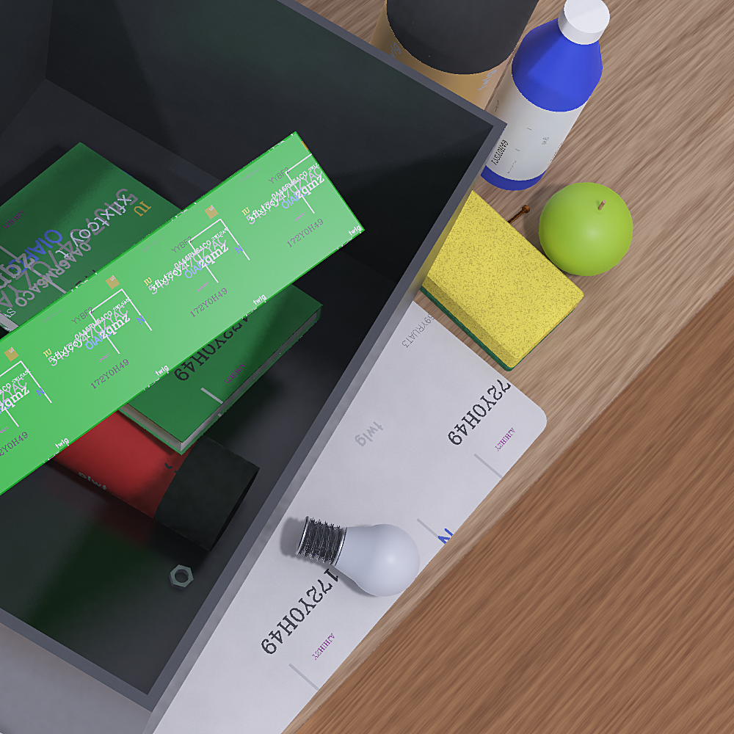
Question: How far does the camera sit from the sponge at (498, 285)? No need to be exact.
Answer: 125 cm

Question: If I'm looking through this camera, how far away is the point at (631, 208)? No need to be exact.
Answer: 133 cm

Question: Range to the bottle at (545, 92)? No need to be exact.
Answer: 121 cm

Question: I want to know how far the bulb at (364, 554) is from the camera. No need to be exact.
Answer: 114 cm

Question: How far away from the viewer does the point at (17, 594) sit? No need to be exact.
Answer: 112 cm

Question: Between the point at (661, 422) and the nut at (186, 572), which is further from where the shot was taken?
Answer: the point at (661, 422)

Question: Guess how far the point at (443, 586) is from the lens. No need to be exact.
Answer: 190 cm

